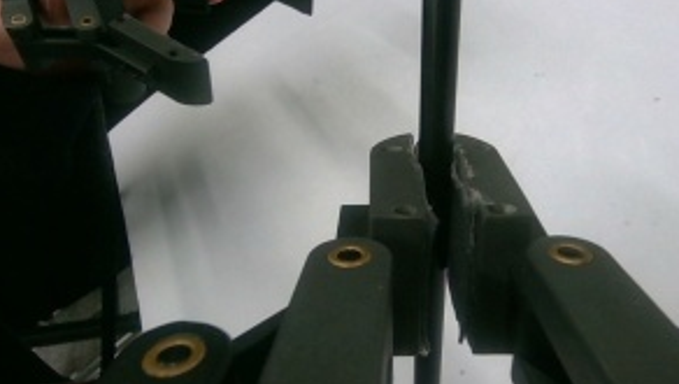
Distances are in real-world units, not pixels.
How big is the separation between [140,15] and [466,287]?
25.3cm

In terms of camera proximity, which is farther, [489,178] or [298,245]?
[298,245]

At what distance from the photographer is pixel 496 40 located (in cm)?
28.0

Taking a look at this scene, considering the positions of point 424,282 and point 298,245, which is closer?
point 424,282

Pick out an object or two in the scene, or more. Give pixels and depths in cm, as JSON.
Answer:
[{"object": "brush", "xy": [440, 54], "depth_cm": 9.1}]

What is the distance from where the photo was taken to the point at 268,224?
283mm

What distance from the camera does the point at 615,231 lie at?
0.174 m

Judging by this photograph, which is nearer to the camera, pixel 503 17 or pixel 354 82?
pixel 503 17

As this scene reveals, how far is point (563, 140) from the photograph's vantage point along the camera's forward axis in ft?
0.694

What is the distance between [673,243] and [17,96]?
1.072 ft

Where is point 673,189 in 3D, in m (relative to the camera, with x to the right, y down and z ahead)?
(0.121, -0.001, 0.171)

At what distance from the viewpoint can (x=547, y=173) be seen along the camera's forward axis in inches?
8.10

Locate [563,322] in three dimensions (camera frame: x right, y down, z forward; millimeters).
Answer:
(27, 16, 59)

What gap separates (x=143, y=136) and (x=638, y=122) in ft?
1.248

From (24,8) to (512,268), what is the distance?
20.6 cm

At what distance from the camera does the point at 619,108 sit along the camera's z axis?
0.677ft

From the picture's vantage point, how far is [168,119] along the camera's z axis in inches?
17.31

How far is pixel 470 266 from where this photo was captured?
0.080 m
